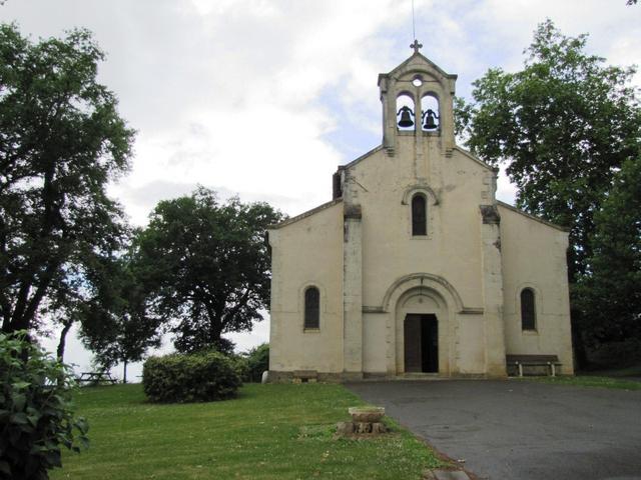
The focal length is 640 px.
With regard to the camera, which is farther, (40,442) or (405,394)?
(405,394)

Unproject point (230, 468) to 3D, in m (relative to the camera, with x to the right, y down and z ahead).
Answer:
(-1.21, 3.09, 8.63)

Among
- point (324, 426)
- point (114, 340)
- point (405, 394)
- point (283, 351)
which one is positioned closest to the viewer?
point (324, 426)

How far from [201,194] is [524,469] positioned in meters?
42.0

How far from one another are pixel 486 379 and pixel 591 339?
50.4ft

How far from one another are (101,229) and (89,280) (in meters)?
2.54

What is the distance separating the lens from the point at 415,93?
2738 cm

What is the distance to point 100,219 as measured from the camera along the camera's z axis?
2938 cm

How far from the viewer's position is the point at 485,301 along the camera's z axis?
82.7 ft

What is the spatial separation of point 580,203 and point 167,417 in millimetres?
25079

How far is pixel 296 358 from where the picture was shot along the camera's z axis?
25.5m

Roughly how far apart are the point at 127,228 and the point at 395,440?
22781 mm

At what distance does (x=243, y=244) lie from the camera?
151 feet

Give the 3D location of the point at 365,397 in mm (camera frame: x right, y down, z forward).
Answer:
(1249, 4422, 17938)

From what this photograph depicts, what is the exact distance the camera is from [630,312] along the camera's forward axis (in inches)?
1164

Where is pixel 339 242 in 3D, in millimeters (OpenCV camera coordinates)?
(770, 104, 26594)

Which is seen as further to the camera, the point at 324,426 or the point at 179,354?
the point at 179,354

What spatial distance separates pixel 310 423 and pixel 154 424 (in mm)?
3825

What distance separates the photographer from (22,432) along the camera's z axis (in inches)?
230

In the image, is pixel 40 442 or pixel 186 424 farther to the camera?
pixel 186 424

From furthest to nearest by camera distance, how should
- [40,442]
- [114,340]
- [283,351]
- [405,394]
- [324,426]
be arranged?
[114,340] → [283,351] → [405,394] → [324,426] → [40,442]

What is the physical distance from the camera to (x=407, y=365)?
2552 cm

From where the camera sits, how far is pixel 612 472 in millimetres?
8133
